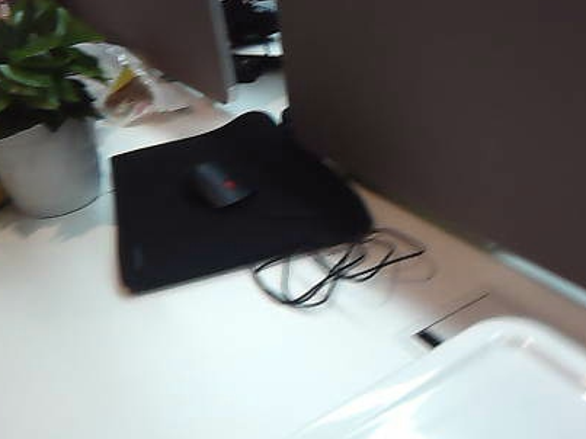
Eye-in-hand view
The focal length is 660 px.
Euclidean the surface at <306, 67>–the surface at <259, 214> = 20.0 centimeters
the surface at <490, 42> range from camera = 56.2 centimeters
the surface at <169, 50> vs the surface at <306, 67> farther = The surface at <169, 50>
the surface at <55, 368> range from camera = 61.1 centimeters
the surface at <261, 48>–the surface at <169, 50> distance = 21.9 centimeters
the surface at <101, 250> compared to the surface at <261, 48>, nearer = The surface at <101, 250>
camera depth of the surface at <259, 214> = 77.8 centimeters
